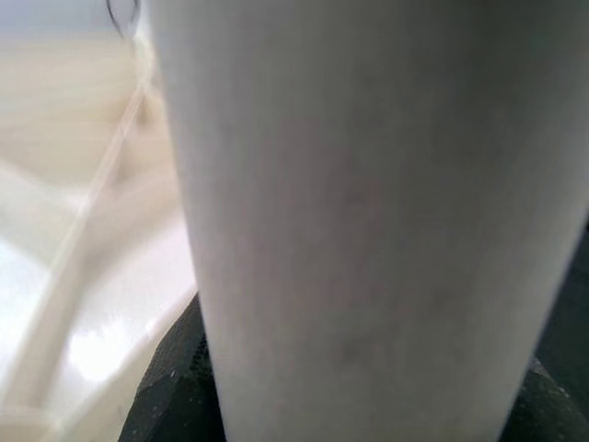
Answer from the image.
Input: Pick the nearer of the surface at (270, 47) and the surface at (176, 353).
[A] the surface at (270, 47)
[B] the surface at (176, 353)
Output: A
Input: Range to the surface at (217, 361)?
[A] 0.017 m
[B] 0.062 m
[C] 0.117 m
[D] 0.033 m
Output: B
Input: Let me check the distance from the surface at (415, 62) to the surface at (282, 202). (in metres)
Output: 0.023 m
